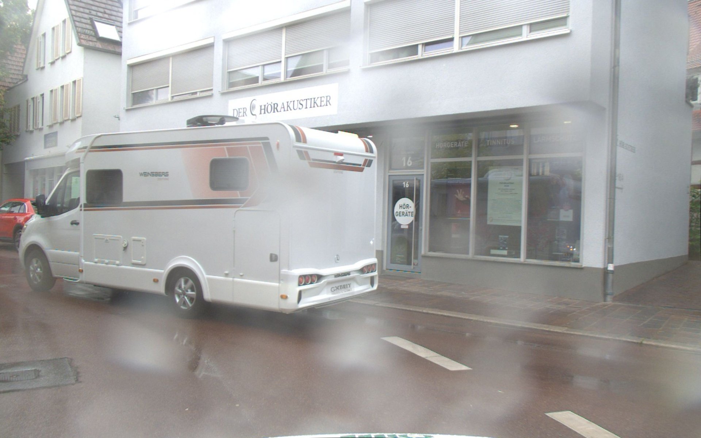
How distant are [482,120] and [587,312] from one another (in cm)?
429

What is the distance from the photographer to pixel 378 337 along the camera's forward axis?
869cm

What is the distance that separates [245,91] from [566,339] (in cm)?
1093

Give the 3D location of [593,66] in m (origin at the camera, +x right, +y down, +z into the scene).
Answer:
(4.06, -2.43, 10.10)

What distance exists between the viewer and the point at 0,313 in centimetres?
859

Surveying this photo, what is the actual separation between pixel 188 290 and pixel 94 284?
2.15 m

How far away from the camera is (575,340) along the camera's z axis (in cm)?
770

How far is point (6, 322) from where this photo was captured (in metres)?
7.84

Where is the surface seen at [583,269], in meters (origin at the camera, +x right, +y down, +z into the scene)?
(4.27, 0.98, 11.07)

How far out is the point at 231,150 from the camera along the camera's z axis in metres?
7.93

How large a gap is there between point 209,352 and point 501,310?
4754 millimetres

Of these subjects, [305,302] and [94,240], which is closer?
[305,302]

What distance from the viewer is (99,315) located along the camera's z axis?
8752mm

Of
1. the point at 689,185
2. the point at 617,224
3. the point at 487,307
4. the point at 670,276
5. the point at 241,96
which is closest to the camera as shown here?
the point at 487,307

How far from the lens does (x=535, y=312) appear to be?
963cm

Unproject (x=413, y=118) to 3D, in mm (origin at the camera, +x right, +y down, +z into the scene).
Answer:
(1222, -1955, 12478)

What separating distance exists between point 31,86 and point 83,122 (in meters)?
7.11

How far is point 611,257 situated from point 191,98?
12.5 metres

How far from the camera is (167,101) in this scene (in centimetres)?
1839

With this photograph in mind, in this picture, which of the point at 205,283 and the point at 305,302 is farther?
the point at 205,283

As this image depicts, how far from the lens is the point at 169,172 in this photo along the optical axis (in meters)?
8.53

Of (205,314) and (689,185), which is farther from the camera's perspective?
(689,185)

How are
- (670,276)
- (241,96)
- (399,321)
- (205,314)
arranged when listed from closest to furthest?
1. (205,314)
2. (399,321)
3. (670,276)
4. (241,96)
